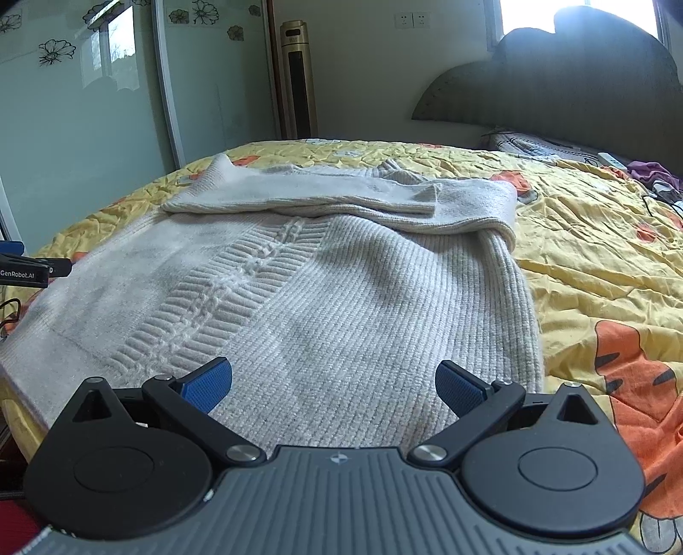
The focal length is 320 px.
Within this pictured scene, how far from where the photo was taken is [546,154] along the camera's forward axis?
76.7 cm

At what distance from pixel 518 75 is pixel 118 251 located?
1.665m

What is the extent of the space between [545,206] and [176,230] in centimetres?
51.4

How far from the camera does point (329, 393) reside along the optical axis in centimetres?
16.6

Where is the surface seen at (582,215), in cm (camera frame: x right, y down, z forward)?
(36.3, -10.3, 35.8)

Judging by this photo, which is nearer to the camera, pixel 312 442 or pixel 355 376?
pixel 312 442

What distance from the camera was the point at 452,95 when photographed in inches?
50.09

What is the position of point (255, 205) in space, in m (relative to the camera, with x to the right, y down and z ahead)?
(-0.100, -0.099, 0.374)

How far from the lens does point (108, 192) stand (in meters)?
0.834

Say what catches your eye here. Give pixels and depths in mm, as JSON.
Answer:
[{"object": "cream knit sweater", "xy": [325, 299], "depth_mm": 237}]

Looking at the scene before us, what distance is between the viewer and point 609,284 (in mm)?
219

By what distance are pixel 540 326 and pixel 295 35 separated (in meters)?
1.589

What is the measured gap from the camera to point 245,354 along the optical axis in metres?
0.193

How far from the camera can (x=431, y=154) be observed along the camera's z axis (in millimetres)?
658

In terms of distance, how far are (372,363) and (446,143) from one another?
1554 millimetres

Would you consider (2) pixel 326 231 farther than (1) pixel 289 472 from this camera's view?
Yes

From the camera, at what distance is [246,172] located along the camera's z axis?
0.518m
